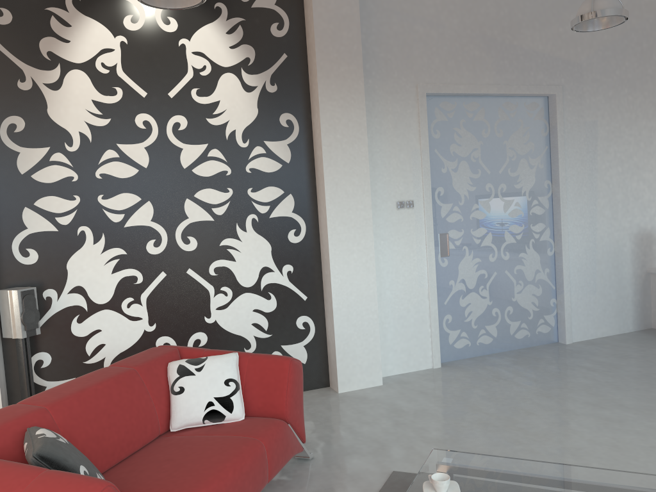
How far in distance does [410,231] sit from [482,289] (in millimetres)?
995

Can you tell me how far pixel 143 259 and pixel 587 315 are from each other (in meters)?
4.35

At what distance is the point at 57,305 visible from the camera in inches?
161

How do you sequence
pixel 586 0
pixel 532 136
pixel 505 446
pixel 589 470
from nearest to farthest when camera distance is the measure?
pixel 589 470 → pixel 505 446 → pixel 586 0 → pixel 532 136

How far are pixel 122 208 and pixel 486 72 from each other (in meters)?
3.43

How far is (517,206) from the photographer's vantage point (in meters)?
5.54

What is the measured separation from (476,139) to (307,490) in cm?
359

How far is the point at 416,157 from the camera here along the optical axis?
5036mm

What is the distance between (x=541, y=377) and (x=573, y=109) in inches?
105

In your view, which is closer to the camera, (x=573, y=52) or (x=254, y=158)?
(x=254, y=158)

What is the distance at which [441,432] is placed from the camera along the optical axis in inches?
147

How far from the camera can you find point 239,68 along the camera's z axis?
446cm

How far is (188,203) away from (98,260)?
2.54ft

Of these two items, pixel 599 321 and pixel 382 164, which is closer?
pixel 382 164

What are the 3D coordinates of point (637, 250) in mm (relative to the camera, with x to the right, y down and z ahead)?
(3263, 44, 5984)

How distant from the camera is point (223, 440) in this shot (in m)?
2.83

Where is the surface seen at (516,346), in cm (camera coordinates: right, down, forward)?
(186, 99, 560)

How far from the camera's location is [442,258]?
5.27m

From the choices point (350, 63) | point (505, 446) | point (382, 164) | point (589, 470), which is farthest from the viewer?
point (382, 164)

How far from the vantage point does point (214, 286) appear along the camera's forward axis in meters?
4.46

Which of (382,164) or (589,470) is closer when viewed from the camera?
(589,470)

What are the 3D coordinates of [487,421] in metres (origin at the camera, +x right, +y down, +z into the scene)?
(1.09, 1.19, 3.86)

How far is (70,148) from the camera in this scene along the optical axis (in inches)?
160
